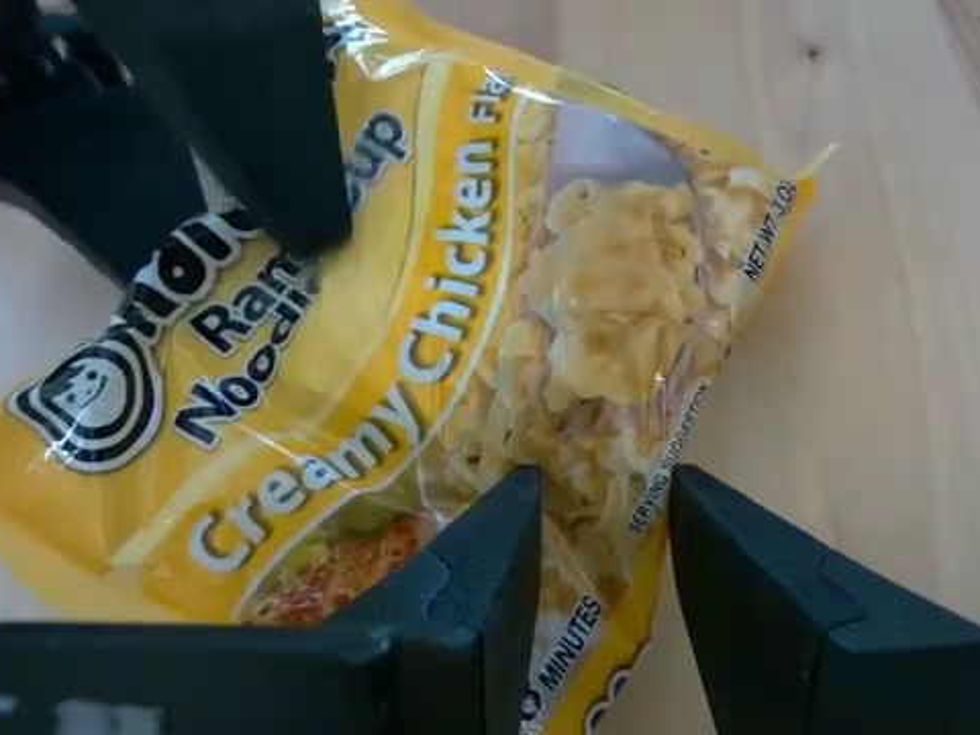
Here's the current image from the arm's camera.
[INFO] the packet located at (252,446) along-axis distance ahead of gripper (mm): 7
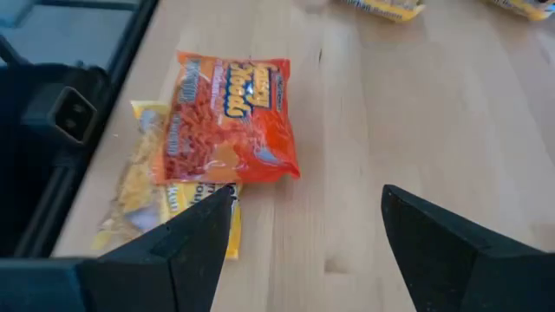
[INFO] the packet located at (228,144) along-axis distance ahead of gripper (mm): 129
